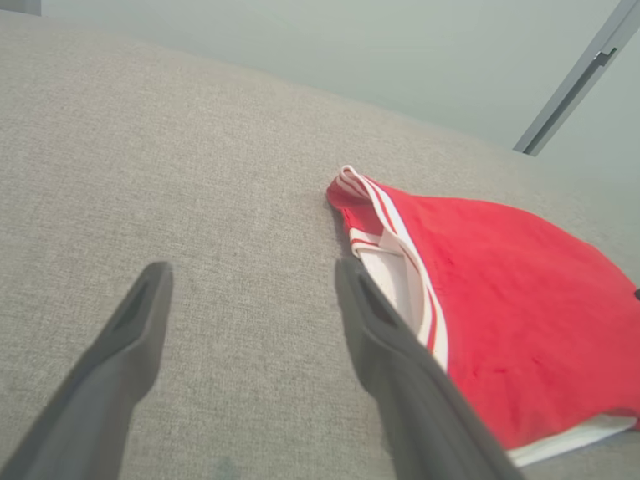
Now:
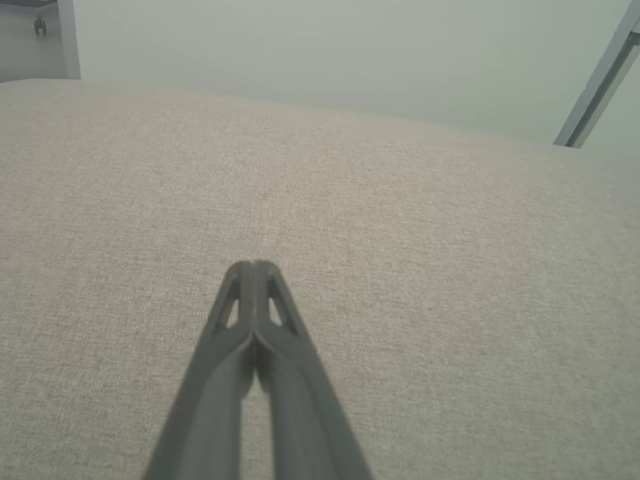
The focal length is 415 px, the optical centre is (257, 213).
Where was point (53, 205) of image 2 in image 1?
[16, 160]
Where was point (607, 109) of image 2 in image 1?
[565, 124]
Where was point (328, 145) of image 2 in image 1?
[317, 127]
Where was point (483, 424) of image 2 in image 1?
hidden
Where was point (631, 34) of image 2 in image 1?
[599, 55]
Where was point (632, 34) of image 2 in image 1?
[599, 55]
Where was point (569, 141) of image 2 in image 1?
[526, 150]
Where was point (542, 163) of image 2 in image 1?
[516, 171]
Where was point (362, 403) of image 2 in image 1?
[355, 408]
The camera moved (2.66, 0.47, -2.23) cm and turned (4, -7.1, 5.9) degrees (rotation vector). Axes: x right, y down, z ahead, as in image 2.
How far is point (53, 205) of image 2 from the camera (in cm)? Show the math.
Same point in image 1: (16, 160)
Lens distortion: small
Without the rotation = (16, 160) rotated by (-4, 7.1, -5.9) degrees = (79, 212)
Parallax in x = 79 - 53 = 26 px
Pixels from centre = 79 - 257 = -178 px
Depth = (focal length · move right - pixels from centre · move ahead) / parallax = (415 · 2.66 - (-178) · (-2.23)) / 26 = (1103.9 - 396.94) / 26 = 706.96 / 26 = 27.2 cm
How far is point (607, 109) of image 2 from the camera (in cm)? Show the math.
Same point in image 1: (565, 124)
Lens distortion: too large to triangulate
Depth ≈ 76.9 cm
